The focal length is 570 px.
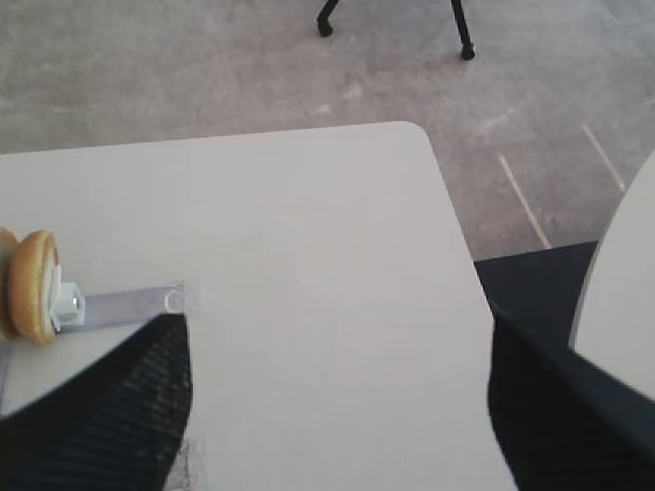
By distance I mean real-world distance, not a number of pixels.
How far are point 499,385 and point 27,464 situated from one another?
0.276 feet

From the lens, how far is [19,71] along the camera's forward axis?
1929 mm

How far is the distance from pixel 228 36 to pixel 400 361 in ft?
6.061

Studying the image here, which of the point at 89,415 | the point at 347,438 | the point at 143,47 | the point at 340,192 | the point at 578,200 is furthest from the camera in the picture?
the point at 143,47

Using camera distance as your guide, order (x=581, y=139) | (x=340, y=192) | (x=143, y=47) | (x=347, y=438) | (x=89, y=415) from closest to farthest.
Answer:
(x=89, y=415) → (x=347, y=438) → (x=340, y=192) → (x=581, y=139) → (x=143, y=47)

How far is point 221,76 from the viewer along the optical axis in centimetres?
196.8

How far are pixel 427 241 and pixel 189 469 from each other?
31.3 centimetres

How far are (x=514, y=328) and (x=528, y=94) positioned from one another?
208.2cm

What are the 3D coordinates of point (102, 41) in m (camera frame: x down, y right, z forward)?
(-0.725, -0.795, 2.035)

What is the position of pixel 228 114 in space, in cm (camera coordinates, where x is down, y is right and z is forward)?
(-42.9, -32.4, 186.3)

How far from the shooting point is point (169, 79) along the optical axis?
194.2 centimetres

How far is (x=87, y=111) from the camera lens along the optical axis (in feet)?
6.032

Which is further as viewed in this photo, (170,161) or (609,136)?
(609,136)

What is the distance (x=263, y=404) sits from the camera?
49.3 centimetres

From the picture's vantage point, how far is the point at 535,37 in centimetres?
218.0

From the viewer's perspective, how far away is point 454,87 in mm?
1994

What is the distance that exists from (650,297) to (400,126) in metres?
0.348

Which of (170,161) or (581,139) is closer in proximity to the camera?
(170,161)

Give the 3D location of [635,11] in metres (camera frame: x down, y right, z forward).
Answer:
(-0.973, 1.279, 2.323)

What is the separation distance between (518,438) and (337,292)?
0.452 metres

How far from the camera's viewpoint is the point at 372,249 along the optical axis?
0.588 m

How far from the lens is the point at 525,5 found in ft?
7.530

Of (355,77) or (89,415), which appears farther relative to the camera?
(355,77)
